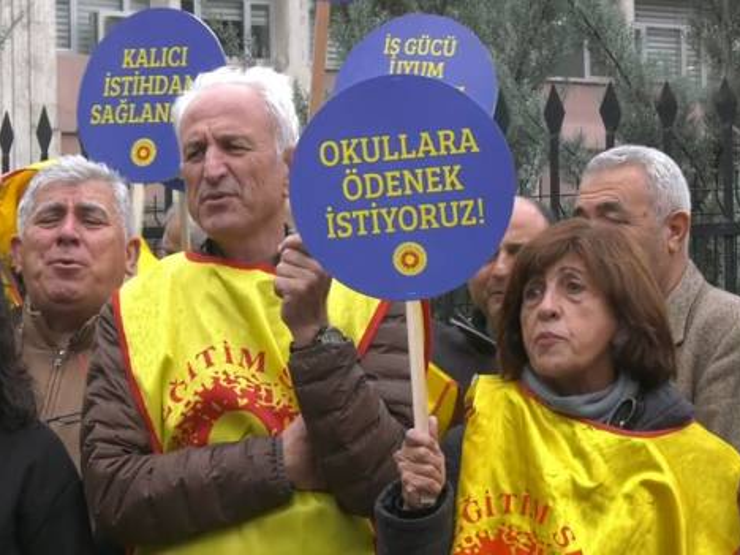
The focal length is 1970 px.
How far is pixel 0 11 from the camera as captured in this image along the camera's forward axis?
680 inches

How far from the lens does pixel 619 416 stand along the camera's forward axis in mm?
3818

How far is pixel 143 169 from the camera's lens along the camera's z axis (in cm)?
564

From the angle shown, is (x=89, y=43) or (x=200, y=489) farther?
(x=89, y=43)

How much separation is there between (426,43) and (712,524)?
92.2 inches

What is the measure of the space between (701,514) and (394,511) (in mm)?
621

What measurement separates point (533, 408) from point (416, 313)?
0.38 metres

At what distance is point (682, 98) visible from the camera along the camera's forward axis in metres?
9.94

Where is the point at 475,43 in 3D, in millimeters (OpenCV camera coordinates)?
(305, -680, 5723)

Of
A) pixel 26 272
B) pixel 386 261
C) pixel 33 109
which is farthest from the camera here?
pixel 33 109

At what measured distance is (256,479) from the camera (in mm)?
3664

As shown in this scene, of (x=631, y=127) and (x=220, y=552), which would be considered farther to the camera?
(x=631, y=127)

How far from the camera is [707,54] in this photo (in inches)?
398

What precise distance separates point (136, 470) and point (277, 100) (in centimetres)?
81

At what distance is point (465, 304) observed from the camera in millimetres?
7448

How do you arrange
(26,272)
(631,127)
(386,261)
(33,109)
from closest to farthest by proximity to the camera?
(386,261) < (26,272) < (631,127) < (33,109)

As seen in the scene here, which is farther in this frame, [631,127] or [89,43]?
[89,43]

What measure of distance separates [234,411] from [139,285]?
1.14ft

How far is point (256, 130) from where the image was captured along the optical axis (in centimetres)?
394

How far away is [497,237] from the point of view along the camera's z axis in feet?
11.9

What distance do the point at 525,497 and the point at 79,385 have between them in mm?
1254

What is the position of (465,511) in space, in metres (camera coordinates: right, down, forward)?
(0.18, 0.45, 3.76)

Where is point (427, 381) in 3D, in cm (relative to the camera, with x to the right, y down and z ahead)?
(12, 22, 412)
